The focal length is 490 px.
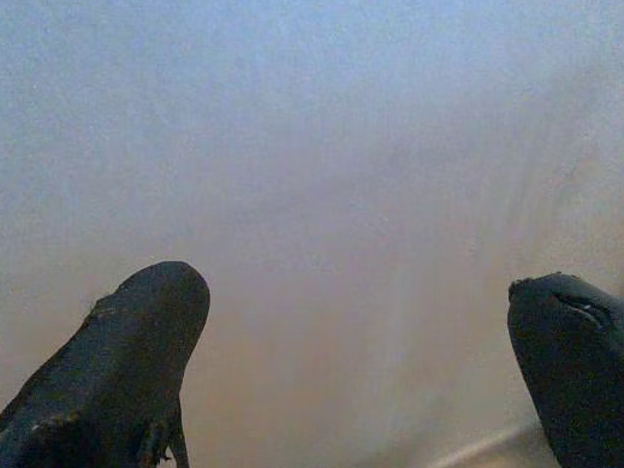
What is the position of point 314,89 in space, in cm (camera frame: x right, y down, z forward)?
(0.1, -6.1, 21.4)

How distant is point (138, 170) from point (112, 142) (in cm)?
1.6

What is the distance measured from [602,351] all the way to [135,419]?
6.8cm

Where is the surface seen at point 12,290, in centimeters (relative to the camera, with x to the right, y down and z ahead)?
(-13.7, 2.6, 22.6)

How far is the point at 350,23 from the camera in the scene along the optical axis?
0.662 feet

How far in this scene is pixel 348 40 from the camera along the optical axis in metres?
0.21

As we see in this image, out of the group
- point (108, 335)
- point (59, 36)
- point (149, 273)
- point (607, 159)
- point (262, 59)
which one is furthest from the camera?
point (607, 159)

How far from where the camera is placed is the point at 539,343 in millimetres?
89

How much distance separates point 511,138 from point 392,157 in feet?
0.26

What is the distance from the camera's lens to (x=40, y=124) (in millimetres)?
182

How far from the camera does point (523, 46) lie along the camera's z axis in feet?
0.79

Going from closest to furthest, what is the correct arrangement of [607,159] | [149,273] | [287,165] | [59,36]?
[149,273], [59,36], [287,165], [607,159]

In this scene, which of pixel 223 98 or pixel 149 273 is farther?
pixel 223 98

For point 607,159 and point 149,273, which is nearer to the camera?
point 149,273

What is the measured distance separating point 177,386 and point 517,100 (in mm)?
242

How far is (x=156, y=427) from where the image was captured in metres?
0.08

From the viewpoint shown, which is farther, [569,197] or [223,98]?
[569,197]

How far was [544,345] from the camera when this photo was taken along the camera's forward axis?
0.287 ft

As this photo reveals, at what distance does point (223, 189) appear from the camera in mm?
231

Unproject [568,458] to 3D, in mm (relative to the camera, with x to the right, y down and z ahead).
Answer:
(41, 36, 78)

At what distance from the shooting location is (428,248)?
33.1 centimetres

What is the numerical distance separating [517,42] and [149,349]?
23.1cm

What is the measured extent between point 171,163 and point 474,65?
0.15 meters
